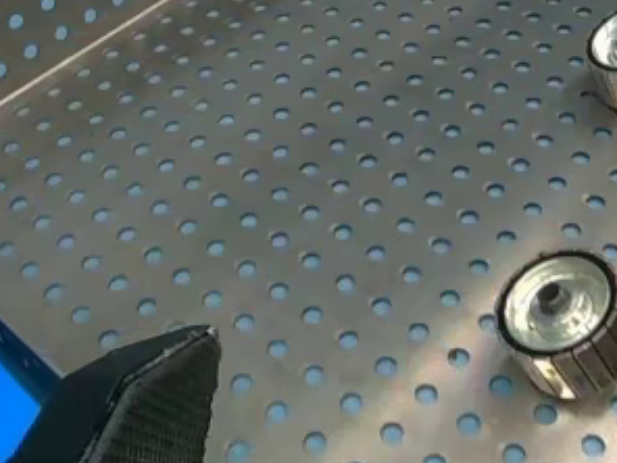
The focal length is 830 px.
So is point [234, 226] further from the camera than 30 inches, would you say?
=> no
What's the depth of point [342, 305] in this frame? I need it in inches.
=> roughly 10.3 inches
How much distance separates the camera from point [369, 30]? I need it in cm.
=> roughly 34.7 centimetres
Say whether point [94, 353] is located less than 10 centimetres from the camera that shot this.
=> no
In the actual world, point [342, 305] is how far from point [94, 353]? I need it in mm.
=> roughly 78 millimetres
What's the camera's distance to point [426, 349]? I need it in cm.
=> roughly 24.5 centimetres
